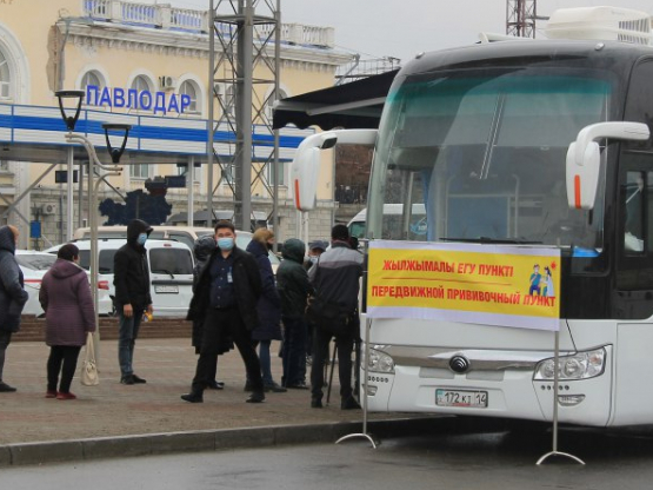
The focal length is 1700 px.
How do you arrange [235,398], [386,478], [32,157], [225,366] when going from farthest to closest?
[32,157] → [225,366] → [235,398] → [386,478]

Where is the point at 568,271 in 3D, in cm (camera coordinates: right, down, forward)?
(196, 21, 1378)

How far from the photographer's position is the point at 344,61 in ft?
252

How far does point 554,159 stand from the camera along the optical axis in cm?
1394

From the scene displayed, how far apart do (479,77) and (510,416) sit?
287cm

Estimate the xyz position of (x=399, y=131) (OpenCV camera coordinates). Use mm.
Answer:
(638, -992, 14874)

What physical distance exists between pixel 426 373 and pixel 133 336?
623cm

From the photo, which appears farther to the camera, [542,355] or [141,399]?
[141,399]

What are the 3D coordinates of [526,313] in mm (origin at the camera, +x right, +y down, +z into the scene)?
(1619, 556, 13820)

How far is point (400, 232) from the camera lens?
1470cm

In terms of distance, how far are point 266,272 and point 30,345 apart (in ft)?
37.0

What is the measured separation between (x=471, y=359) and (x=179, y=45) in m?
58.5

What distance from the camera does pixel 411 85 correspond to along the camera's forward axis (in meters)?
14.9

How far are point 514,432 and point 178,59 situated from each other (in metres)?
55.9

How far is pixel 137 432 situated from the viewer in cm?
1452

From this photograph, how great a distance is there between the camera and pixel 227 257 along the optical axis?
57.8 ft

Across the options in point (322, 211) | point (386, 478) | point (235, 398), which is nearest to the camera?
point (386, 478)

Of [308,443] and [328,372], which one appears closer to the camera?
[308,443]

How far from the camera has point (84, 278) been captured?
17.7 metres

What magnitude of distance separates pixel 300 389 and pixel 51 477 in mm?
7655

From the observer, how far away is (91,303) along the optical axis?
1798 cm

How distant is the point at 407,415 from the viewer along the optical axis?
17.5 m

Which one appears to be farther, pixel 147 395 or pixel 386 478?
pixel 147 395
